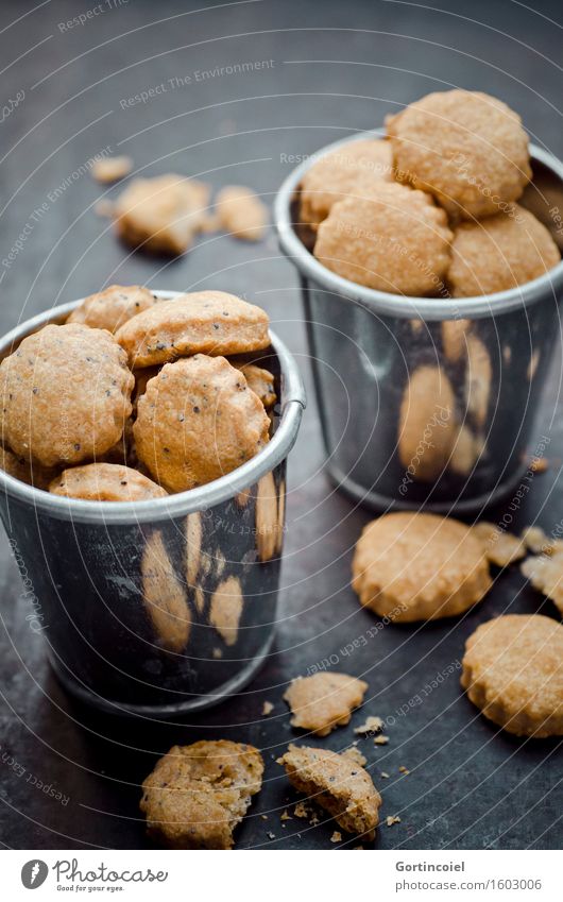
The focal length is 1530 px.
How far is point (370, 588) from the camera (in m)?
0.476
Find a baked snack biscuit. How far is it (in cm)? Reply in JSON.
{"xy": [194, 328], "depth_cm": 41.2}
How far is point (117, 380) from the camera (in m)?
0.411
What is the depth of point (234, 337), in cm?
41.5
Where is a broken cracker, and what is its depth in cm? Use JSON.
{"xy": [335, 787], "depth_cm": 41.6}
